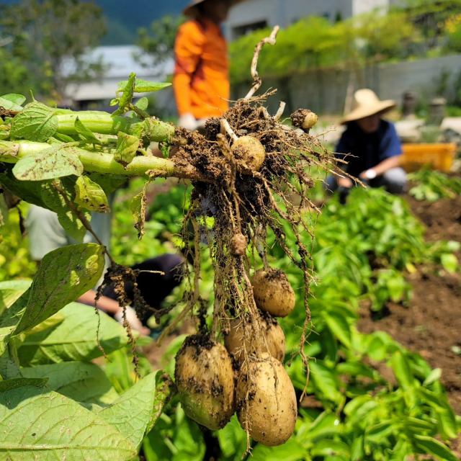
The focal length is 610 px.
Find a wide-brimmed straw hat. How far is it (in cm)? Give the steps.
Position in the image: (366, 106)
Edge pixels: (341, 120), (394, 101)
Apparent size = √((394 − 341)² + (120 − 101)²) = 56 px
Physical size ≈ 37.0 cm
Depth = focal length × physical size ÷ apparent size = 610 × 37.0 ÷ 56 = 403.0 cm
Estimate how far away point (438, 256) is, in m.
3.33
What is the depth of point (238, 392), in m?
1.80
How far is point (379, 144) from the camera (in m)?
4.11
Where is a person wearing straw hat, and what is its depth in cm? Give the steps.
Position in the image: (369, 146)
Edge pixels: (365, 88), (373, 186)
Apparent size = √((373 − 365)² + (186 − 88)²) = 98 px
Physical size ≈ 66.5 cm
Depth = focal length × physical size ÷ apparent size = 610 × 66.5 ÷ 98 = 413.9 cm
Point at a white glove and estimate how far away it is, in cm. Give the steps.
Position in the image: (131, 320)
Edge pixels: (118, 310), (148, 333)
Apparent size = √((148 − 118)² + (333 − 310)²) = 38 px
Physical size ≈ 16.0 cm
Depth = focal length × physical size ÷ apparent size = 610 × 16.0 ÷ 38 = 256.8 cm
